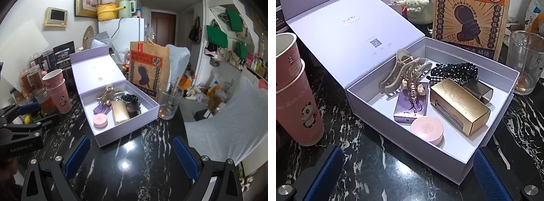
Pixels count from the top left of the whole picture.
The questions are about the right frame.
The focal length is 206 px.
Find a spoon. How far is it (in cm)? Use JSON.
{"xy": [522, 81], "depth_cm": 34.9}
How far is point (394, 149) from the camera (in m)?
0.308
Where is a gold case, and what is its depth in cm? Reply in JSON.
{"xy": [459, 105], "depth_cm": 31.1}
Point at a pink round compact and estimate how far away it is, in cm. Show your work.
Pixel: (427, 129)
Endpoints: (414, 120), (443, 136)
Apparent span = √((443 − 414)² + (136 − 120)²) = 33 px
Actual span ≈ 5.1 cm
Distance = focal length × actual span ÷ apparent span = 206 × 5.1 ÷ 33 = 31.8 cm
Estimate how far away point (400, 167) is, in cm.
28.6
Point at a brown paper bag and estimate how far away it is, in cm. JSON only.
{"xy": [471, 6], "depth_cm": 36.9}
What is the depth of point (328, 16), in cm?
40.0
